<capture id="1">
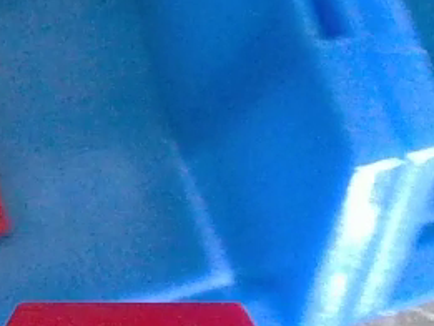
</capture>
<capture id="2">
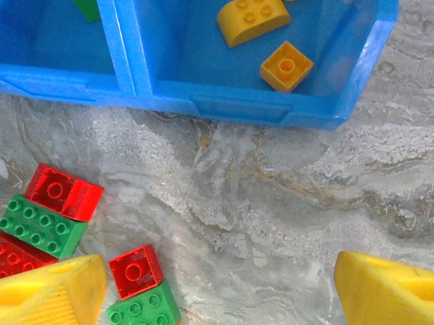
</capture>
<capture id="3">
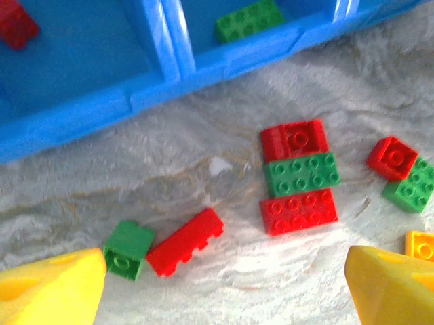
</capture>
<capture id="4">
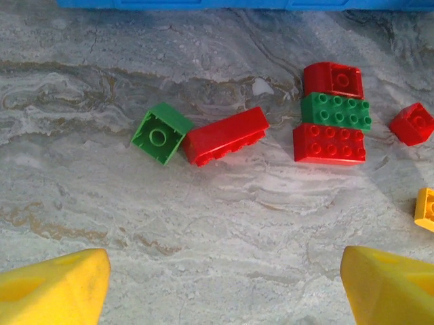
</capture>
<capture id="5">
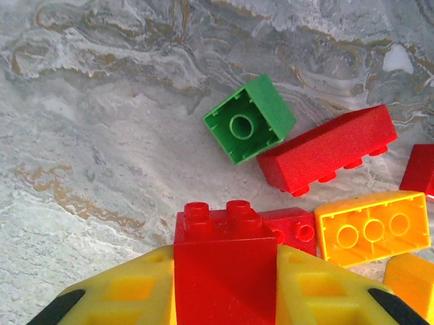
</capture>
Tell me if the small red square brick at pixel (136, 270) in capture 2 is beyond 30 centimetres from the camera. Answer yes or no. No
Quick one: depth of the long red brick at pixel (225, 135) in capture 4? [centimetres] 19.8 centimetres
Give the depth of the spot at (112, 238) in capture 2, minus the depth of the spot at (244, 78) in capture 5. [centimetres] 9.0 centimetres
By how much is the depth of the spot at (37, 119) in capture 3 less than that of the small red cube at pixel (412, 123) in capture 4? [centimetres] 8.7 centimetres
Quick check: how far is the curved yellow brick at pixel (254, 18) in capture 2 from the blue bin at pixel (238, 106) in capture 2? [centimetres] 9.3 centimetres
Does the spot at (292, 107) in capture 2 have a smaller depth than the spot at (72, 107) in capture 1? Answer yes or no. Yes
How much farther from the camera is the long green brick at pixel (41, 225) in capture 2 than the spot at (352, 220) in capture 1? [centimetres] 8.8 centimetres
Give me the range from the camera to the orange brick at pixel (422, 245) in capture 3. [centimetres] 23.9 centimetres
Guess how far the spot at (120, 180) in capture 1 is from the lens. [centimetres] 22.4 centimetres
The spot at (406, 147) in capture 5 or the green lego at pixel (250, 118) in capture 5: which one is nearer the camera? The green lego at pixel (250, 118) in capture 5
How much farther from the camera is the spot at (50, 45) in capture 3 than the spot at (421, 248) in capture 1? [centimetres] 5.8 centimetres
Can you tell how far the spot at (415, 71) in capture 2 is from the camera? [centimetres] 24.8 centimetres
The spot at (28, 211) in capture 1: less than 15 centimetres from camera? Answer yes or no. No
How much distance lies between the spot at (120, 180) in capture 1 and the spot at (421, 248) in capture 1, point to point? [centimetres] 9.7 centimetres
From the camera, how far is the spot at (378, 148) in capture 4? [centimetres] 27.7 centimetres
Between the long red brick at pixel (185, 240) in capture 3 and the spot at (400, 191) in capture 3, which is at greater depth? The spot at (400, 191) in capture 3
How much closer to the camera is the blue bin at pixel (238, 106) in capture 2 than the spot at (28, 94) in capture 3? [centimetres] 3.3 centimetres
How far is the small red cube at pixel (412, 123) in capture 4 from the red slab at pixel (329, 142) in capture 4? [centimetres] 10.8 centimetres
